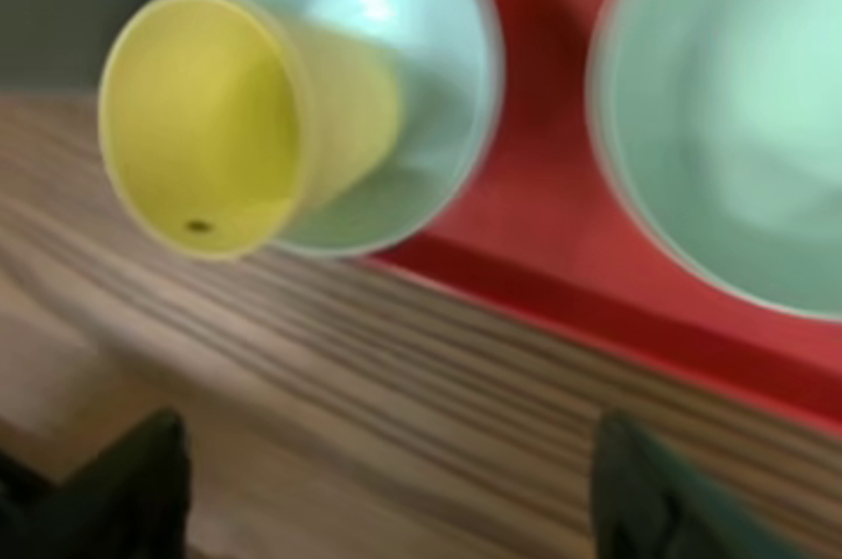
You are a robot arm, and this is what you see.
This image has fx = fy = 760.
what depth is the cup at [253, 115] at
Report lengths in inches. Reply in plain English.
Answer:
Approximately 9.1 inches.
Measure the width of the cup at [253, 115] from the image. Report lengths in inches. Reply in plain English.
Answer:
Best guess: 3.3 inches.
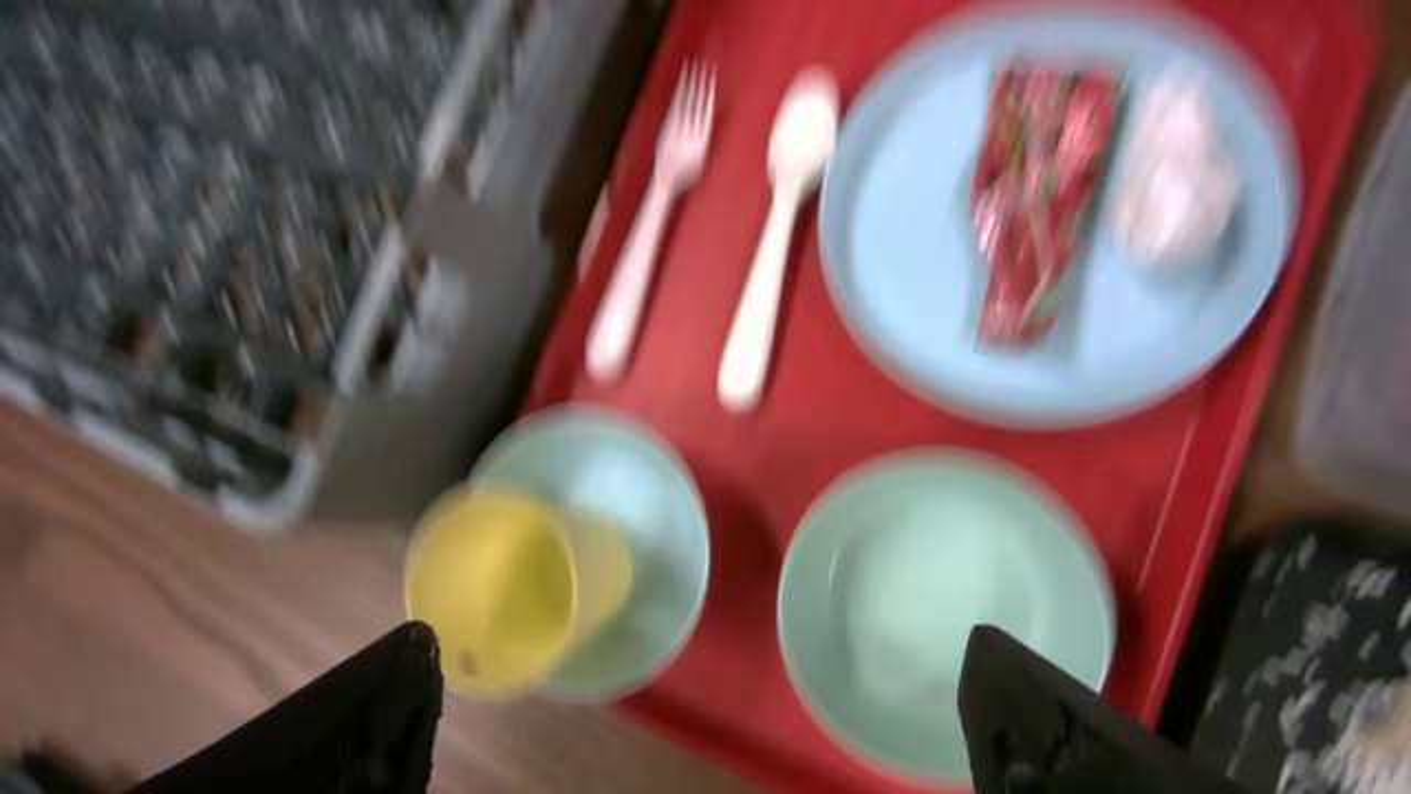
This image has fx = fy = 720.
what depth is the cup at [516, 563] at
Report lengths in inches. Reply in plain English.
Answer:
Approximately 11.3 inches.
